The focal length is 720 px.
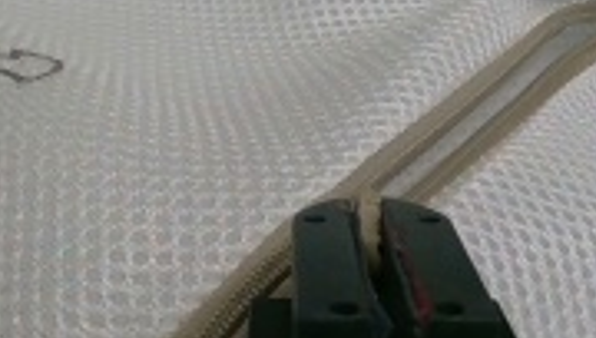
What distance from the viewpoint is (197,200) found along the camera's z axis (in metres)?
0.160

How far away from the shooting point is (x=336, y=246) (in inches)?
3.74

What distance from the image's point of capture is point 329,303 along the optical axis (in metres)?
0.081

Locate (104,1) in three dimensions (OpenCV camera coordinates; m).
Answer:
(-0.066, -0.057, 0.250)

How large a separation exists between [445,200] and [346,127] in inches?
1.22

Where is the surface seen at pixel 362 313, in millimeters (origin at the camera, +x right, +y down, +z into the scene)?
(7, 16, 79)

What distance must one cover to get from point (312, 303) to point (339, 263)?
0.010m

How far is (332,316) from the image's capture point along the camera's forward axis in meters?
0.078

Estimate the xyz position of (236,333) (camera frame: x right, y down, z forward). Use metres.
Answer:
(-0.010, 0.028, 0.119)

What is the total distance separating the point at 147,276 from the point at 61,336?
19 mm

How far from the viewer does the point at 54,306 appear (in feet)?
0.457

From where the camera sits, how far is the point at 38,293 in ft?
0.475

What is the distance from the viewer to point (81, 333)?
13.1 cm

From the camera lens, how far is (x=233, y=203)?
158 millimetres

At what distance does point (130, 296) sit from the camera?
5.29 inches
